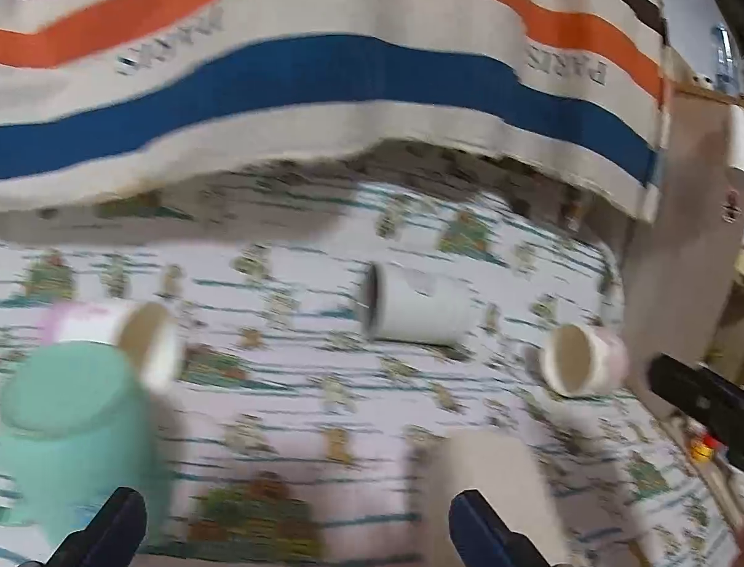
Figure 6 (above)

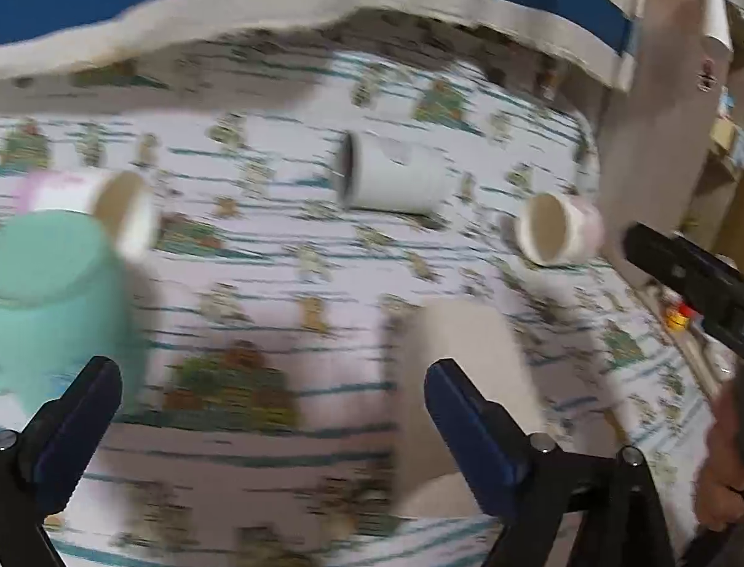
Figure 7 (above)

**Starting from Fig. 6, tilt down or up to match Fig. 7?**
down

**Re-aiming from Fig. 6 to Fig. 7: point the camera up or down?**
down

